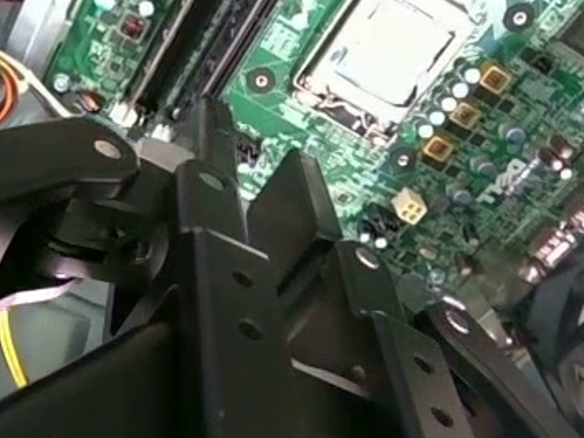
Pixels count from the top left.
Depth-wise, the spot at (454, 146) exceeds the spot at (179, 423) by 0.226m.
Depth-wise, the spot at (148, 75) exceeds the spot at (293, 404) by 0.183m.
Depth-wise, the spot at (454, 346) exceeds the spot at (237, 285) by 0.030m.
In camera coordinates, the spot at (113, 215) has a depth of 0.107m.
In the real scene, the spot at (237, 285) and the spot at (113, 215) are separated by 0.029m, point to point.
The Euclidean distance from the spot at (454, 346) to the spot at (148, 75) measures 0.182m.
The 3D distance between the spot at (454, 146) and the spot at (293, 404) comes to 0.240m.
